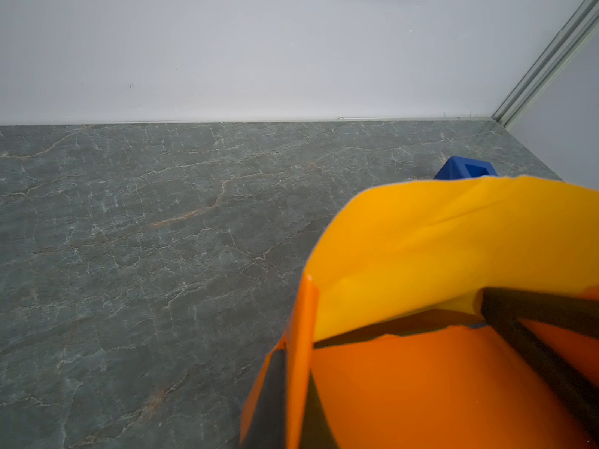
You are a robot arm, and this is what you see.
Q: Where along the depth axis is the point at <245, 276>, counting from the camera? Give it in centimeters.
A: 27.3 cm
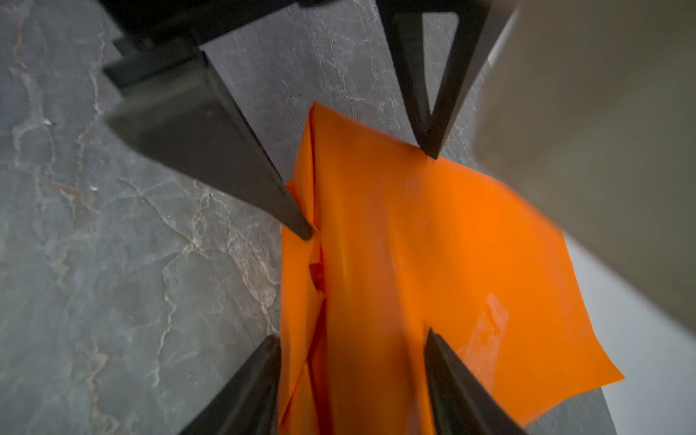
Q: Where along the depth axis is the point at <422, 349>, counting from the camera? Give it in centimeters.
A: 9.5 cm
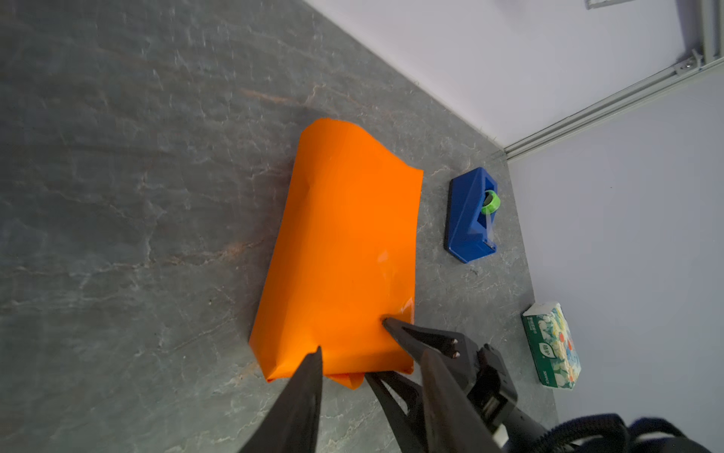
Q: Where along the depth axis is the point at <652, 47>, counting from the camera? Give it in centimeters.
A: 51.7 cm
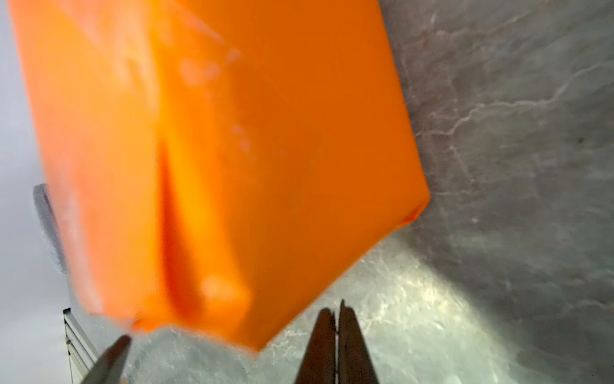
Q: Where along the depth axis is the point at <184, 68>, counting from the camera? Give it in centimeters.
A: 5.4 cm
